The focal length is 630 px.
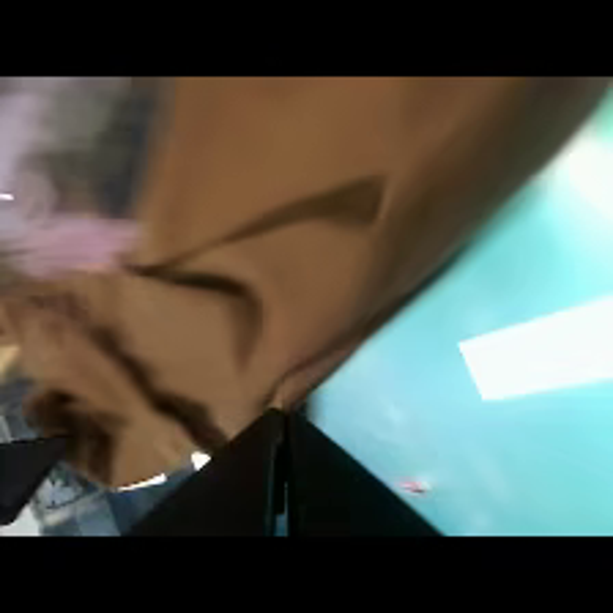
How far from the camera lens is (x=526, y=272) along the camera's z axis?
197mm

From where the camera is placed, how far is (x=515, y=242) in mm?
197

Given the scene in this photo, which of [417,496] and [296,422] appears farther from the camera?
[417,496]

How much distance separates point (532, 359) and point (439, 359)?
3.7cm

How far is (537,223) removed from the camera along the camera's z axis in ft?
0.622

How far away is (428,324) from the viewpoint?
23.4cm

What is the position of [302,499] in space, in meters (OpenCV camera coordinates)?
(0.007, 0.029, 0.114)

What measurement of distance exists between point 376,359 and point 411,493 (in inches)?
2.40

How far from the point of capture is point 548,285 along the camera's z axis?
0.636 feet

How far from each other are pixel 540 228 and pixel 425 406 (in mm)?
86

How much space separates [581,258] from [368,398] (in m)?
0.112

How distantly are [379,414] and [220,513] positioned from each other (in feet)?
0.568

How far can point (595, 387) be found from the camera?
193mm

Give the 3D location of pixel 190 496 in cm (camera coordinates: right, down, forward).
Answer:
(-1.3, 2.8, 11.1)

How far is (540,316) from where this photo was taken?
0.654 feet

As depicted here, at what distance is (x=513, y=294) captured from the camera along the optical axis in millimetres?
204

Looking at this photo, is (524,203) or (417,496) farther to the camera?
(417,496)

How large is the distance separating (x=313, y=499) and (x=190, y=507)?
22mm

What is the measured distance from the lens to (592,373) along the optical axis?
192 mm

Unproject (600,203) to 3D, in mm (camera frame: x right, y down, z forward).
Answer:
(92, -38, 174)
